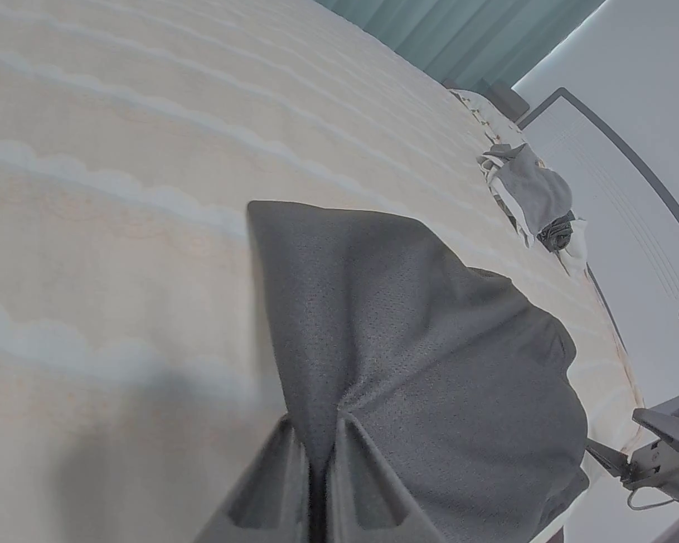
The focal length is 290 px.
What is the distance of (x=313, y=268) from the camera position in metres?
0.13

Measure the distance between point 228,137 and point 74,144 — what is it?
9.2 cm

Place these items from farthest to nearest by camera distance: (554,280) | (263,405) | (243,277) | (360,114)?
1. (554,280)
2. (360,114)
3. (243,277)
4. (263,405)

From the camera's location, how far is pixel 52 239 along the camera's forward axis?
0.08m

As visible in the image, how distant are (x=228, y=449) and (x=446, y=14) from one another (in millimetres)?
1822

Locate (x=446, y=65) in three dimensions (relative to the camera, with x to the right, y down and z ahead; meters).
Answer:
(0.628, -1.162, 1.390)

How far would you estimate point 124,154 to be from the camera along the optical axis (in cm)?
11.7

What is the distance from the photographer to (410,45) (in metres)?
1.28

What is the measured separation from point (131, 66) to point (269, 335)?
8.32 inches

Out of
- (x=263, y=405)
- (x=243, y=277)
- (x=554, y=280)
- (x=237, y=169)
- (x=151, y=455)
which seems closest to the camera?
(x=151, y=455)

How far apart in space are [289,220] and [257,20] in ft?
1.32

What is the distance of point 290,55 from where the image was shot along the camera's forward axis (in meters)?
0.31

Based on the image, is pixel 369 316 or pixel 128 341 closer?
pixel 128 341

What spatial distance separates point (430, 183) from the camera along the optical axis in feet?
1.08

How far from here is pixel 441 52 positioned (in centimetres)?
132.1

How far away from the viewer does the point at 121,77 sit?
137 millimetres

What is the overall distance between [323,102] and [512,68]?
1857 mm

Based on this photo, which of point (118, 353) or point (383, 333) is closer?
point (118, 353)

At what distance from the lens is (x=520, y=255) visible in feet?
1.40

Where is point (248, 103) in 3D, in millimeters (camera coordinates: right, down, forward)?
(-69, -132, 200)

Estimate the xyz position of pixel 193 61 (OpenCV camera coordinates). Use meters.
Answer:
(-0.119, -0.177, 0.190)

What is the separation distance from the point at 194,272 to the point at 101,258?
39 mm

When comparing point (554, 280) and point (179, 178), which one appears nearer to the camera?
point (179, 178)
